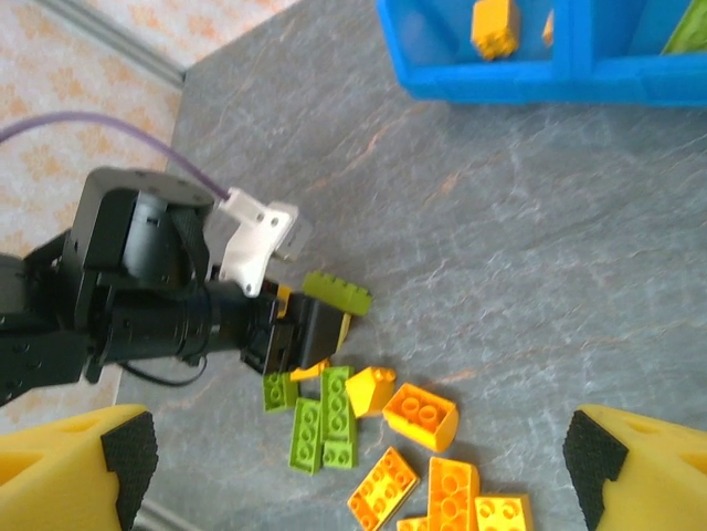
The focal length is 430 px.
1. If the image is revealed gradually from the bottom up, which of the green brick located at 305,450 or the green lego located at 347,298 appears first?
the green brick
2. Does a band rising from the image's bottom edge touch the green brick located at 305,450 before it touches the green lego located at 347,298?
yes
